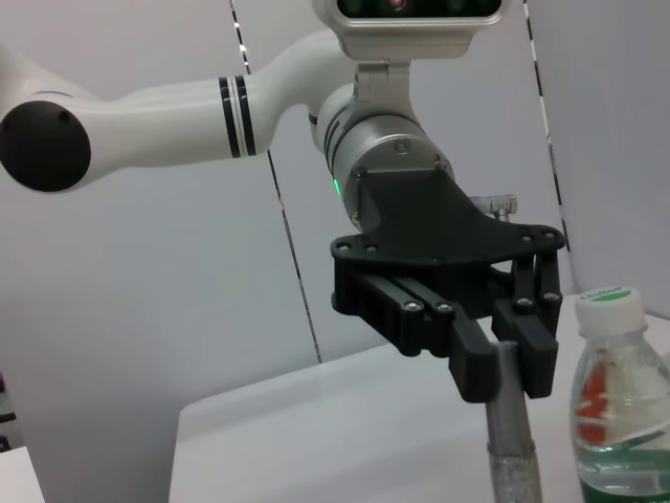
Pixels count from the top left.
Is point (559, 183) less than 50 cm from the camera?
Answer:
no
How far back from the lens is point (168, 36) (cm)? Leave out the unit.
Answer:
83.7
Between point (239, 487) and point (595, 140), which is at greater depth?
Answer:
point (595, 140)
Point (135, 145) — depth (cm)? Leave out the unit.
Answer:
46.3
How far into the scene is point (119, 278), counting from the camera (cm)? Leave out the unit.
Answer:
85.5
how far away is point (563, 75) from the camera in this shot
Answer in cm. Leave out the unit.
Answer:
84.9
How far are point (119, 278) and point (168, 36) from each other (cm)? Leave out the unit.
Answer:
32.6
